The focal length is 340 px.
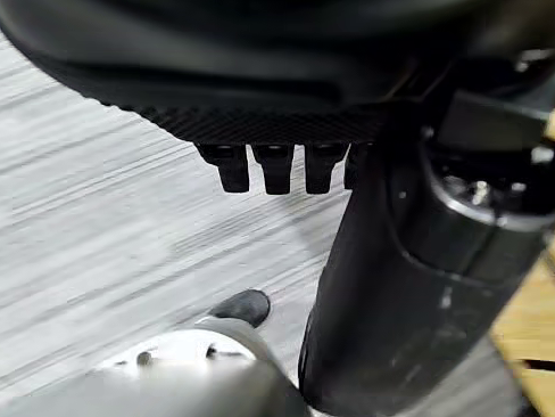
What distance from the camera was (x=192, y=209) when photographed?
25.82 inches

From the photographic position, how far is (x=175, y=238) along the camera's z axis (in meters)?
0.64

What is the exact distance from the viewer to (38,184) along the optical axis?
674 millimetres

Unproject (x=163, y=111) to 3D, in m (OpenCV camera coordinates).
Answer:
(-0.022, -0.019, 0.071)

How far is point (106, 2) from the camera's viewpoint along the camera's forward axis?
47mm

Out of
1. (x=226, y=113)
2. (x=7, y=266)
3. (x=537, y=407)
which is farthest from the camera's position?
(x=7, y=266)

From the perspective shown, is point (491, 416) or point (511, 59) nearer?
point (511, 59)

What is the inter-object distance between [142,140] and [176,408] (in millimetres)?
680

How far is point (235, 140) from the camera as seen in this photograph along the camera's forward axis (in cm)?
8.9

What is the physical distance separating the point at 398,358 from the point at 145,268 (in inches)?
24.33

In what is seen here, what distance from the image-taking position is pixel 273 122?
0.08 metres

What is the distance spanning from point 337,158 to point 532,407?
2.144ft

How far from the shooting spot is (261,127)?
0.08m

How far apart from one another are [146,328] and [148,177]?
0.912ft

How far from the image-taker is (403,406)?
67 mm

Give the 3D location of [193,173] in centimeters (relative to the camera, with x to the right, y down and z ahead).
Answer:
(-15.8, -6.5, 68.2)

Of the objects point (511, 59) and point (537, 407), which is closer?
point (511, 59)

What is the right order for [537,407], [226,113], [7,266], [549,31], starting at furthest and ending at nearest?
1. [7,266]
2. [537,407]
3. [226,113]
4. [549,31]

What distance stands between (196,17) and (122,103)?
0.03 m

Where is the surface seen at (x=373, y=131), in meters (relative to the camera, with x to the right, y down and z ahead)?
(0.021, -0.016, 0.074)

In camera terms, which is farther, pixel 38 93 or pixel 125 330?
pixel 38 93

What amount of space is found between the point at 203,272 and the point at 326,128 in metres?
0.57

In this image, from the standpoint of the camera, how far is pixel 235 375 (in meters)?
0.11
